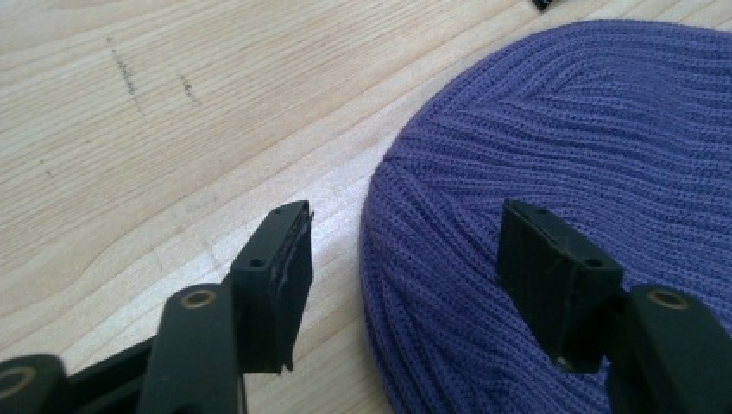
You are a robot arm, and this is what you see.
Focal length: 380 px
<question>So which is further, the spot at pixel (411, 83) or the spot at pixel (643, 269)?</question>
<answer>Looking at the spot at pixel (411, 83) and the spot at pixel (643, 269), the one further back is the spot at pixel (411, 83).</answer>
